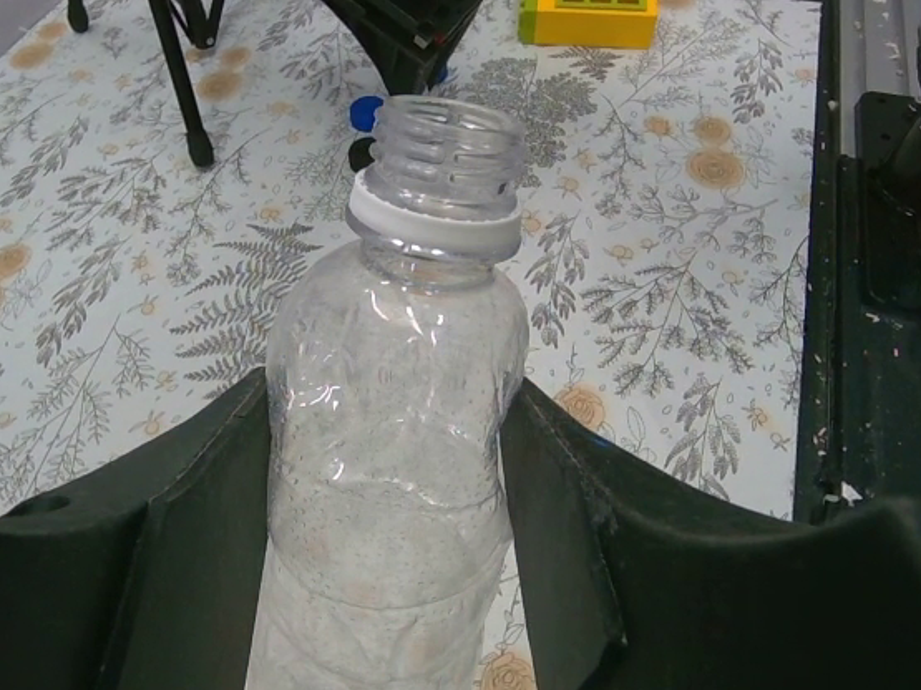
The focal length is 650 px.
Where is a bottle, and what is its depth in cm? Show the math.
Position in the image: (399, 339)
Opposite edges: (269, 394), (506, 408)
Apparent size = sqrt((506 - 269)^2 + (408 - 394)^2) = 237 px
Physical size: about 4.7 cm
Distance from the camera = focal length * physical size / apparent size = 650 * 4.7 / 237 = 12.9 cm
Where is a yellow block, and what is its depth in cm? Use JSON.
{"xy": [561, 27], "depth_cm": 54.1}
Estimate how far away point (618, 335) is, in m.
0.394
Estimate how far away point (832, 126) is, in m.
0.480
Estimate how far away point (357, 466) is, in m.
0.123
